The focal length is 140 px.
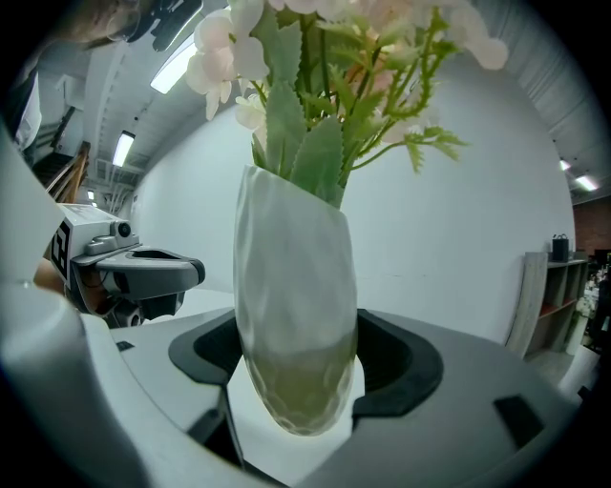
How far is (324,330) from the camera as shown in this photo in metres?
0.074

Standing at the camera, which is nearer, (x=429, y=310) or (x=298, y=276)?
(x=298, y=276)

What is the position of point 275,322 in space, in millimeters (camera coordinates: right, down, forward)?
(-15, 42, 69)

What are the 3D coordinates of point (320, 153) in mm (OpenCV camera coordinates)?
(9, -52, 77)

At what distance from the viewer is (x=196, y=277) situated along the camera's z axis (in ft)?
0.374

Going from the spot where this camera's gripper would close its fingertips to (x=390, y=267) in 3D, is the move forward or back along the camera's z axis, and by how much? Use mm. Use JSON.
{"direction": "forward", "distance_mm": 400}

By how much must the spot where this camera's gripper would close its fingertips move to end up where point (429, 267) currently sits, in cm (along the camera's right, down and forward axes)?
(49.1, 4.7, 35.0)

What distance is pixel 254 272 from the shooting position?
7.2cm

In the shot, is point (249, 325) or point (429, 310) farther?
point (429, 310)

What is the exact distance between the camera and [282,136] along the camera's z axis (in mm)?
76

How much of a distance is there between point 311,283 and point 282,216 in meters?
0.038

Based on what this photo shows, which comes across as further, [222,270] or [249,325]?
[222,270]

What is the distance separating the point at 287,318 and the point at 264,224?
0.050 metres

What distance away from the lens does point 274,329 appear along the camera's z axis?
0.069m

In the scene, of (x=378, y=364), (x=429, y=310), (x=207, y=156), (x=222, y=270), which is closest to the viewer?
(x=378, y=364)

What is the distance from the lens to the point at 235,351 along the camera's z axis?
7.9 centimetres

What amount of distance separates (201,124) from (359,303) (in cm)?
204.2

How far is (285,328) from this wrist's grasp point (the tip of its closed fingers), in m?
0.038

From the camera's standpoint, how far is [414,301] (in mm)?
464

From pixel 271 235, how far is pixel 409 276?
604mm

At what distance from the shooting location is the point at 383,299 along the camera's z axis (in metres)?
0.507

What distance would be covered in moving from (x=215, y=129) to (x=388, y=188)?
1.438 meters

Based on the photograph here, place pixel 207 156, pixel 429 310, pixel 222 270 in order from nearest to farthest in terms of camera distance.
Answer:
pixel 429 310 → pixel 222 270 → pixel 207 156

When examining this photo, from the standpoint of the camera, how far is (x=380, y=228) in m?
0.527

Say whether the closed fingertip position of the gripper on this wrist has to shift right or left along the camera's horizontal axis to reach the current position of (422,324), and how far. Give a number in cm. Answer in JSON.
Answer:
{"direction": "right", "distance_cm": 7.5}

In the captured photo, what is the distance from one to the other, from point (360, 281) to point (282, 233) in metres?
0.550

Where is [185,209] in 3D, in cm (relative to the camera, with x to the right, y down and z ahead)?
(-101.8, -27.8, 101.2)
